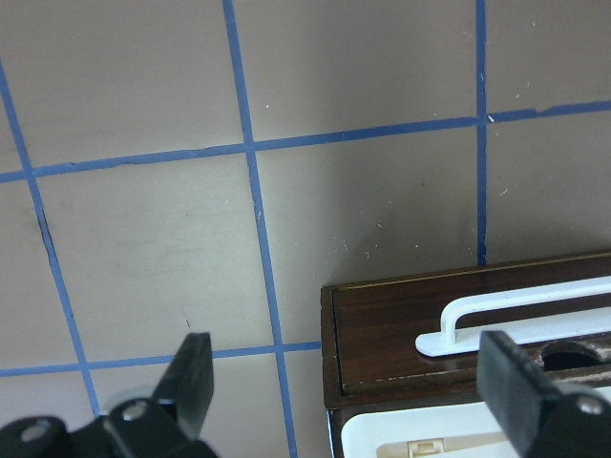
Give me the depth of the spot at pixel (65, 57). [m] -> 0.444
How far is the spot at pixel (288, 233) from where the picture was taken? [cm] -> 49.2
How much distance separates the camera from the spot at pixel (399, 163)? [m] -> 0.469
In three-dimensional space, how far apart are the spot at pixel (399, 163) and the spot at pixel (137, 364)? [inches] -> 15.3
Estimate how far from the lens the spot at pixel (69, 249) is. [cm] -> 50.0
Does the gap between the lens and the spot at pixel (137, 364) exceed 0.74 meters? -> No
